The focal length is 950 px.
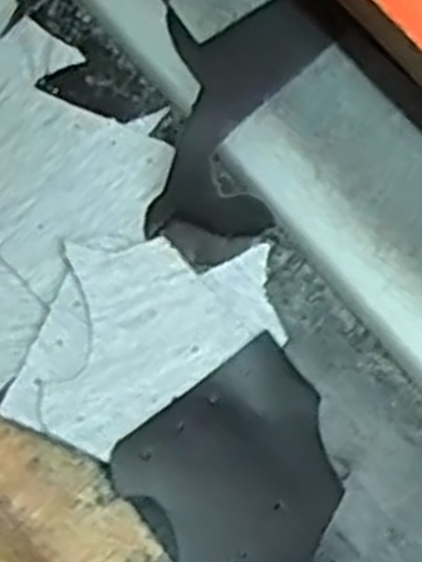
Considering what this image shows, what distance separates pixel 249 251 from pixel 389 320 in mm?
83

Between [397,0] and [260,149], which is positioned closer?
[397,0]

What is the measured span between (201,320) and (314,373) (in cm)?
6.2

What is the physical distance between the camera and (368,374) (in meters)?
0.470

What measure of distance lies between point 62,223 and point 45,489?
0.129 meters

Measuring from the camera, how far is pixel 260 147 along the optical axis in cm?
46.3

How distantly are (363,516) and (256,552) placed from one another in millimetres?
56

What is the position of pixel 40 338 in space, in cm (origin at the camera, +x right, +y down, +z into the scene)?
(-8.0, 2.7, 45.2)

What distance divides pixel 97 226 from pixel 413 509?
8.21 inches

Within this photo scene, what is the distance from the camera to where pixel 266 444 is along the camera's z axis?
1.495ft

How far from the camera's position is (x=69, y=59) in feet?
1.661

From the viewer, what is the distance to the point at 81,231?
0.475 metres

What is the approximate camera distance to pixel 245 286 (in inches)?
18.89

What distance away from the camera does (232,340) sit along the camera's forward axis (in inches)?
18.43

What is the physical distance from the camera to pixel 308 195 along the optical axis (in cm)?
45.7

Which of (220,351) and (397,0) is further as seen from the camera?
(220,351)

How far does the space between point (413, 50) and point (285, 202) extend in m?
0.094

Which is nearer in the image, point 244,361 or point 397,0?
point 397,0

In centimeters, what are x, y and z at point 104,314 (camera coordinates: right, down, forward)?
(-5.1, 1.6, 46.3)

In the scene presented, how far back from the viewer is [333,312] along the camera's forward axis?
0.476m

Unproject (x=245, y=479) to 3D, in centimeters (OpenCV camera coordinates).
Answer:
(1.6, 9.4, 44.6)
